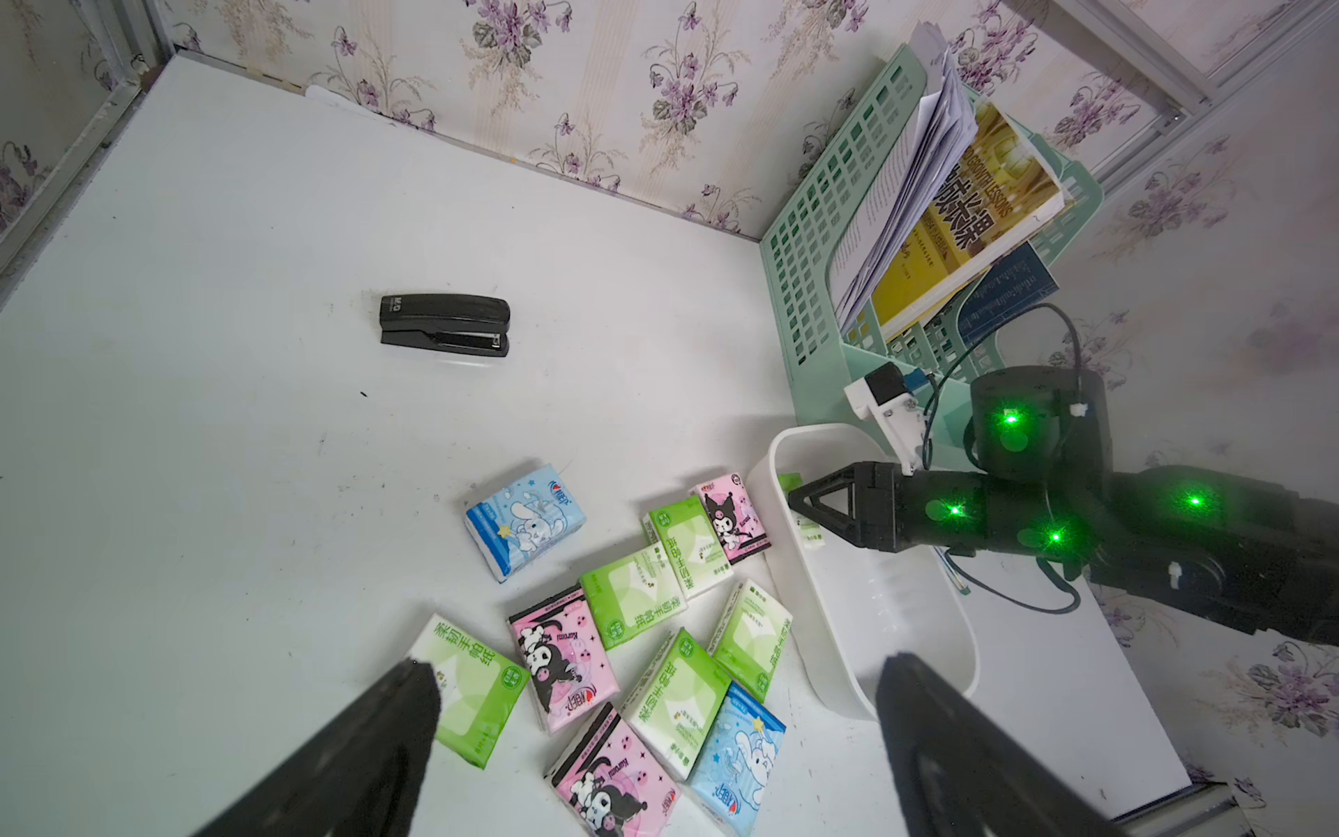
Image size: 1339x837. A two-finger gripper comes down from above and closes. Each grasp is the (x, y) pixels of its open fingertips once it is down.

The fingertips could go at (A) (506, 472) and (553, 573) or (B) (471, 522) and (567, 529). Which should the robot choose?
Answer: A

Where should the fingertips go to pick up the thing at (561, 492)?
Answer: [[499, 483], [552, 565]]

